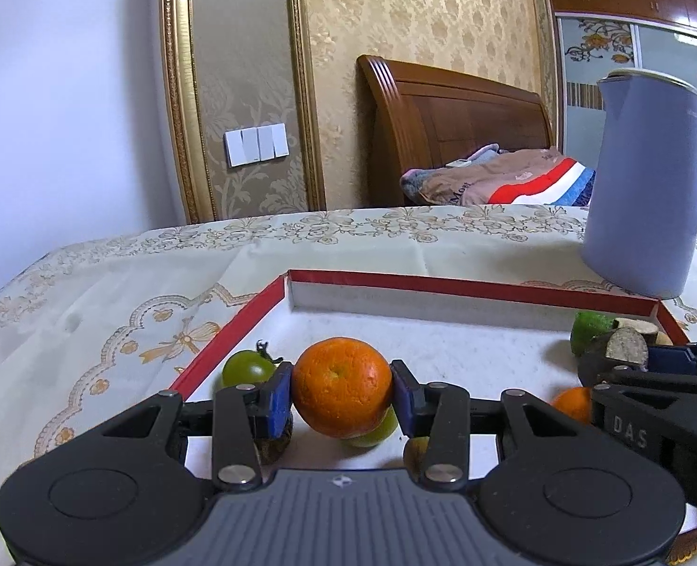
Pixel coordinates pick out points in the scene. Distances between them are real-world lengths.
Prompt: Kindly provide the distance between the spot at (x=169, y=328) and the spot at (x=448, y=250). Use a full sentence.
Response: The spot at (x=169, y=328) and the spot at (x=448, y=250) sit about 298 mm from each other.

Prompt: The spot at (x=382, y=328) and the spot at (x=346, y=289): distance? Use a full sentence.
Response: A string stretched from the spot at (x=382, y=328) to the spot at (x=346, y=289) would measure 41 mm.

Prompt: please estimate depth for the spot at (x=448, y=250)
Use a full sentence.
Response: Along the camera's viewing axis, the spot at (x=448, y=250) is 384 mm out.

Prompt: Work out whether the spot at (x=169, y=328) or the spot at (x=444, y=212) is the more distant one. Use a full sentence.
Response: Of the spot at (x=169, y=328) and the spot at (x=444, y=212), the more distant from the viewpoint is the spot at (x=444, y=212).

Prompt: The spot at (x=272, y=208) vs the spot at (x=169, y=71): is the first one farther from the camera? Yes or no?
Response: yes

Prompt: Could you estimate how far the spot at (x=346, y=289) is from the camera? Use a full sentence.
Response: The spot at (x=346, y=289) lies at roughly 275 mm from the camera.

